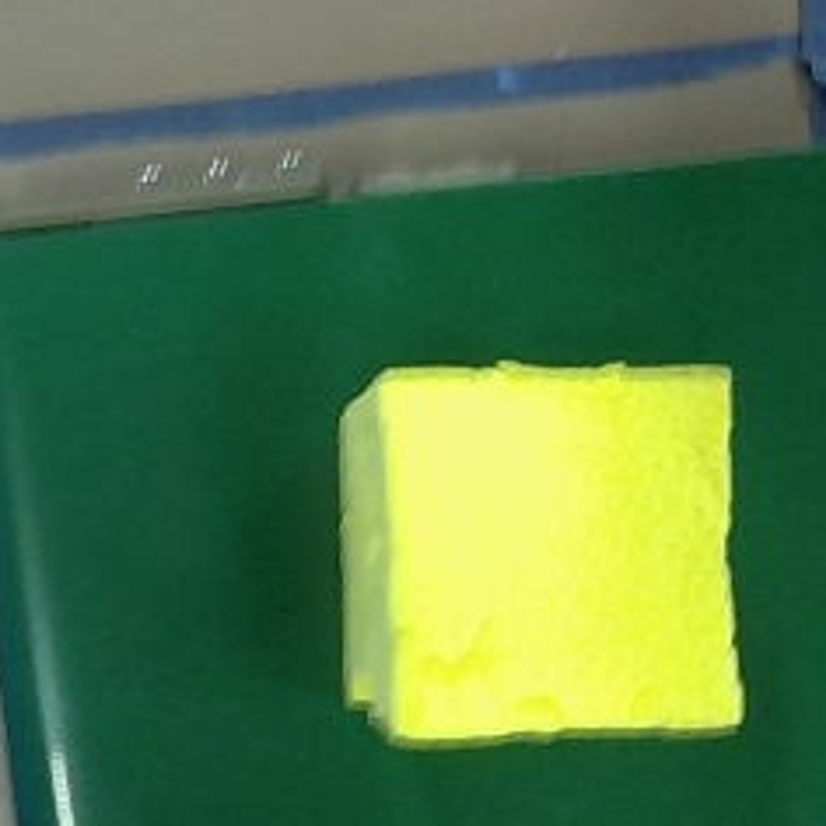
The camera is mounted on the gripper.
The true width of the yellow foam block is 71 millimeters.
The z-distance from the camera to the yellow foam block is 298 millimeters.
